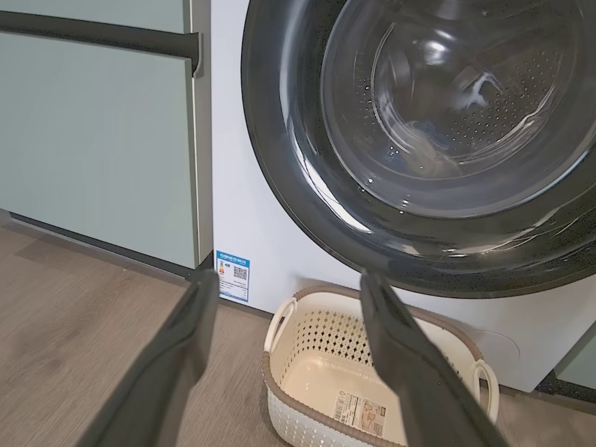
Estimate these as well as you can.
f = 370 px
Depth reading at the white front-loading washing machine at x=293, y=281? The white front-loading washing machine at x=293, y=281 sits about 64.3 centimeters away.
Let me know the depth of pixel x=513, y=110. Its depth is about 41.0 centimeters.
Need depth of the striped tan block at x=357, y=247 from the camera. This image doesn't seem to have a striped tan block in it.
